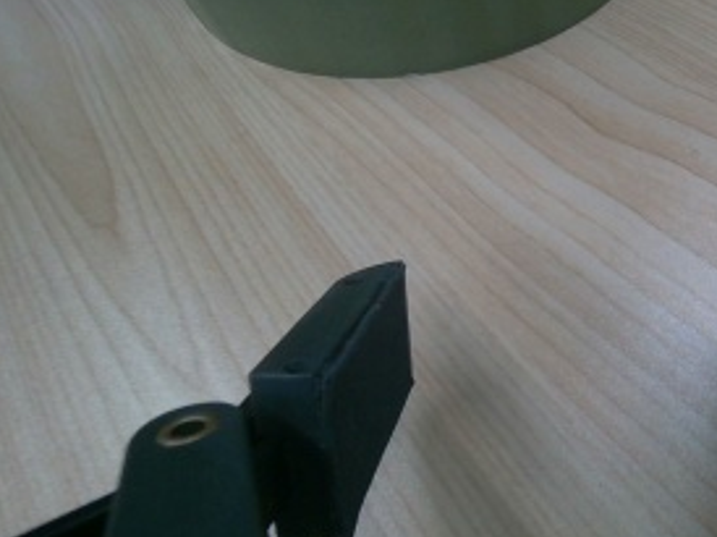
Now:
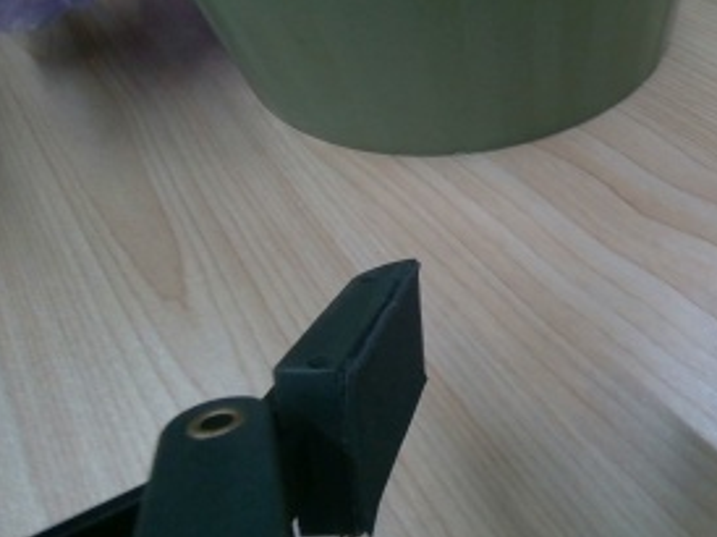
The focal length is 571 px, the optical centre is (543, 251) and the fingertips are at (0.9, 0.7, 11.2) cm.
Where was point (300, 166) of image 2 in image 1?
[242, 90]
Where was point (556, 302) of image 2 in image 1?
[504, 224]
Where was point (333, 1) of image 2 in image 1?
out of view
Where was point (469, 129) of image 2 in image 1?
[419, 51]
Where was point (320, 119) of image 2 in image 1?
[261, 41]
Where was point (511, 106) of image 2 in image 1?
[461, 20]
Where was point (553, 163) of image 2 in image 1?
[509, 83]
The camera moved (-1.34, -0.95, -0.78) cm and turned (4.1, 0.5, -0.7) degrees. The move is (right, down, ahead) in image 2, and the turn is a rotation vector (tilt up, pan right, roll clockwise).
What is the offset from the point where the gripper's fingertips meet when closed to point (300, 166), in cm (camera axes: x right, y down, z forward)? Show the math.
Same point in image 1: (242, 90)
Lens distortion: small
Corrected for the turn = (242, 90) rotated by (-4.1, -0.5, 0.7) degrees = (243, 129)
Shift in x = 243 − 300 = -57 px
Pixels from centre = 243 − 543 = -300 px
Depth = (focal length × move right − pixels from centre × move ahead) / shift = (571 × (-1.34) − (-300) × (-0.78)) / (-57) = (-765.14 − 234) / (-57) = -999.14 / (-57) = 17.5 cm
Right of the camera = (x − centre x) × depth / focal length = (300 − 543) × 17.5 / 571 = -7.4 cm
Down from the camera = (y − centre y) × depth / focal length = (166 − 251) × 17.5 / 571 = -2.6 cm
Offset = (right, down, depth) − fingertips = (-7.4, -2.6, 17.5) − (0.9, 0.7, 11.2) = (-8.3, -3.3, 6.3) cm
If I closed now, would that point be between the fingertips? no
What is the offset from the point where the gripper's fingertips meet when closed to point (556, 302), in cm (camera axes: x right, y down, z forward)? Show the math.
Same point in image 1: (504, 224)
Lens distortion: small
Corrected for the turn = (504, 224) rotated by (-4.1, -0.5, 0.7) degrees = (499, 264)
Shift in x = 499 − 556 = -57 px
Pixels from centre = 499 − 543 = -44 px
Depth = (focal length × move right − pixels from centre × move ahead) / shift = (571 × (-1.34) − (-44) × (-0.78)) / (-57) = (-765.14 − 34.32) / (-57) = -799.46 / (-57) = 14.0 cm
Right of the camera = (x − centre x) × depth / focal length = (556 − 543) × 14.0 / 571 = 0.3 cm
Down from the camera = (y − centre y) × depth / focal length = (302 − 251) × 14.0 / 571 = 1.3 cm
Offset = (right, down, depth) − fingertips = (0.3, 1.3, 14.0) − (0.9, 0.7, 11.2) = (-0.6, 0.6, 2.8) cm
If I closed now, would that point be between the fingertips? no
